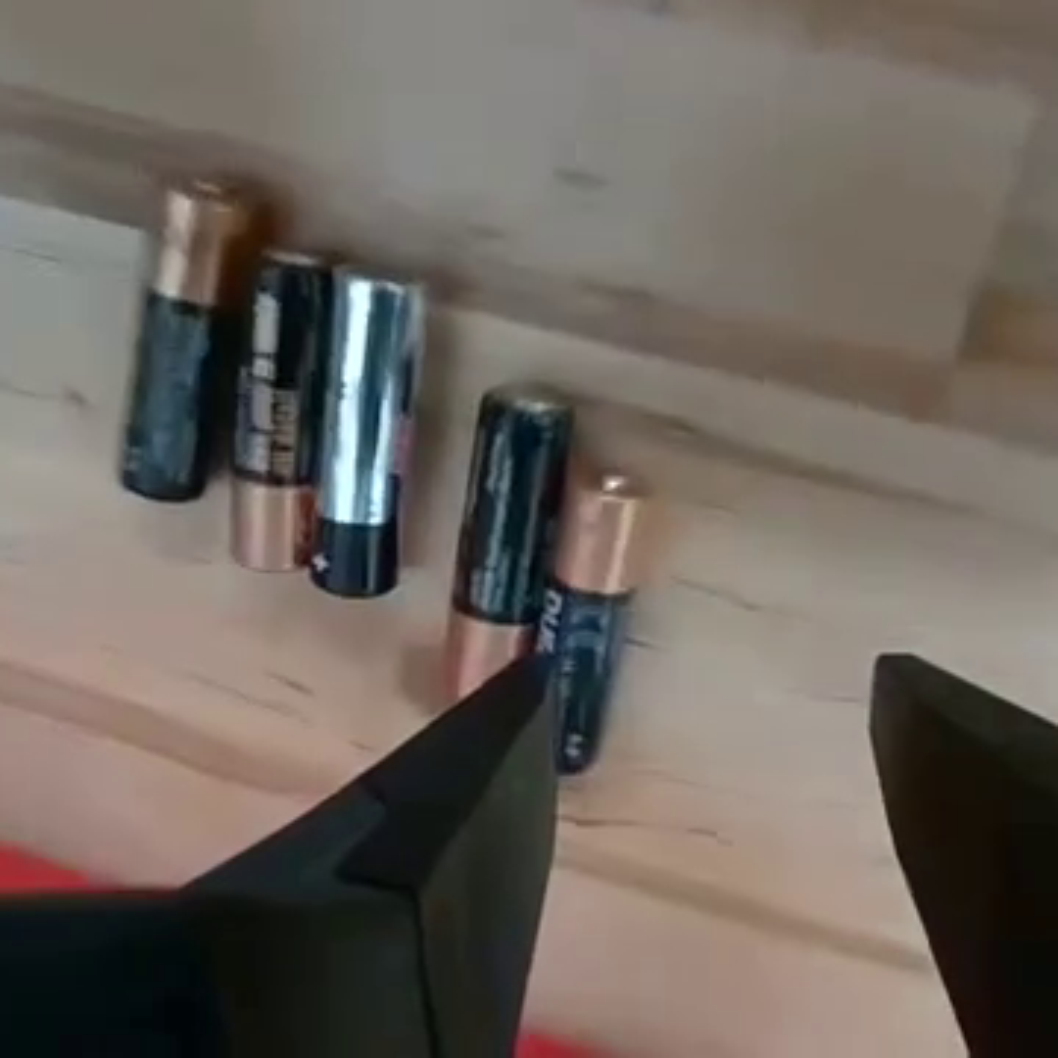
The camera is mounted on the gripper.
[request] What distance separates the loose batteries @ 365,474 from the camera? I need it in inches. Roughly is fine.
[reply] 6
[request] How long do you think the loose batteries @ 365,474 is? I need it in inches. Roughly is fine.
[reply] 2
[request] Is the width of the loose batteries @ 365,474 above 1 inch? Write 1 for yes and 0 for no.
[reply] 0
